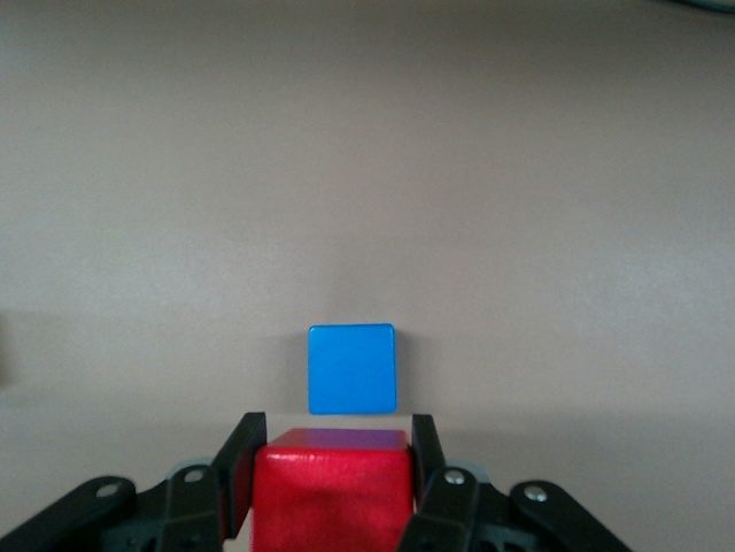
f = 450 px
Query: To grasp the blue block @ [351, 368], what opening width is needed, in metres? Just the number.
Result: 0.050
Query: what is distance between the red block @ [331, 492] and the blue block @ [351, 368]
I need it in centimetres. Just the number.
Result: 11.1
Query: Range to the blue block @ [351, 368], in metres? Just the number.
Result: 0.247
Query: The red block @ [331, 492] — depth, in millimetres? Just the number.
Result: 137
